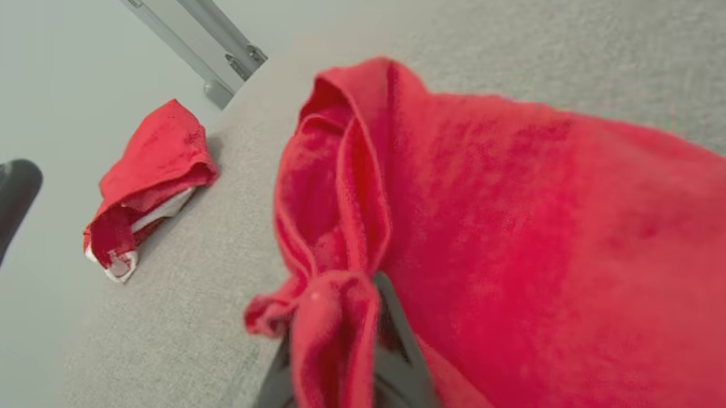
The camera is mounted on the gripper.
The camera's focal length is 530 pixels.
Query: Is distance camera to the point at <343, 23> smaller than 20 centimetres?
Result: no
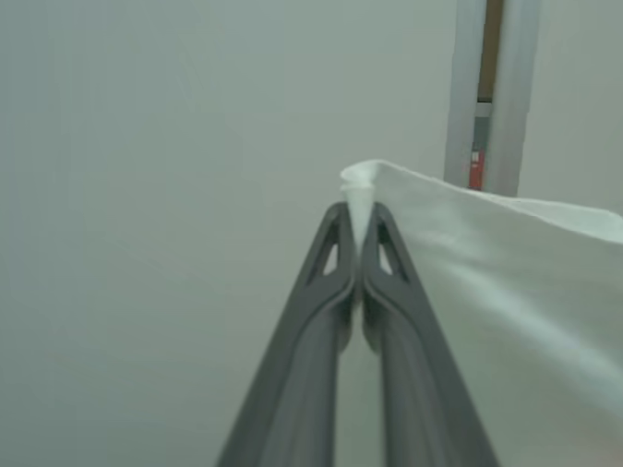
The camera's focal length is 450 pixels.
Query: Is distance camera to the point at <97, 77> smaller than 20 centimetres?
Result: no
